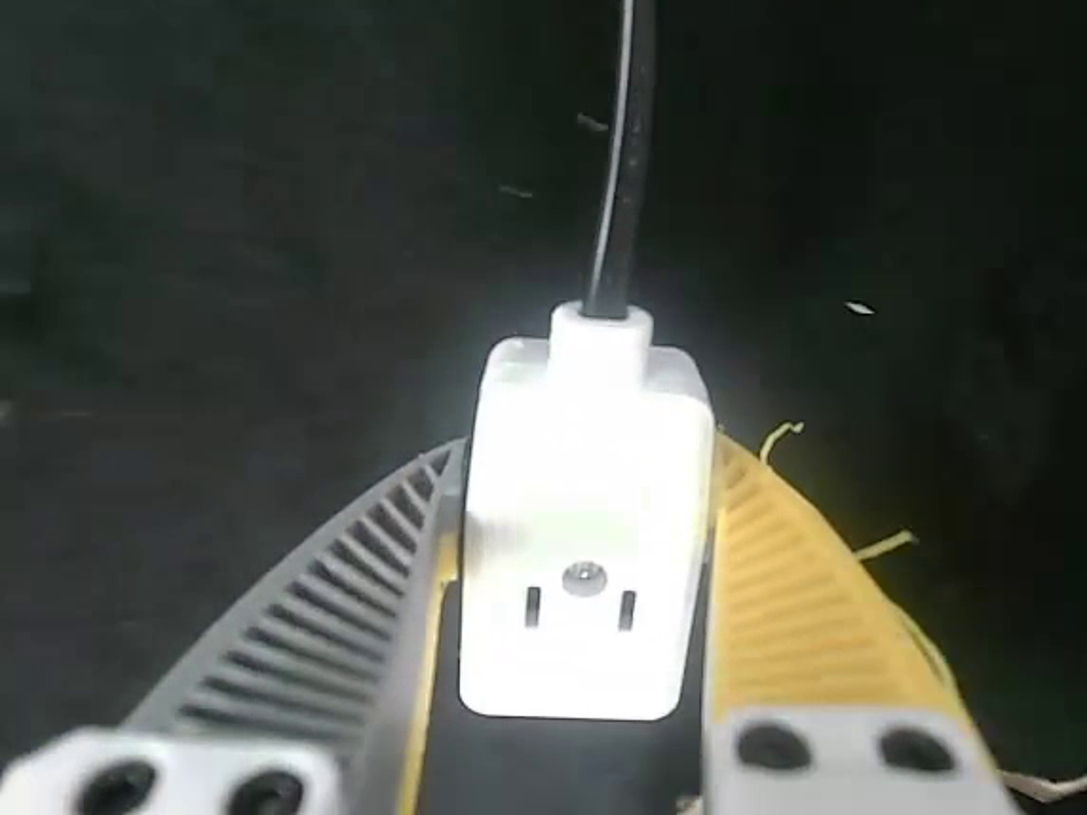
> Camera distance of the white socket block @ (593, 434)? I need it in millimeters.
113
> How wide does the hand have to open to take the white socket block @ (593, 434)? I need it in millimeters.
32
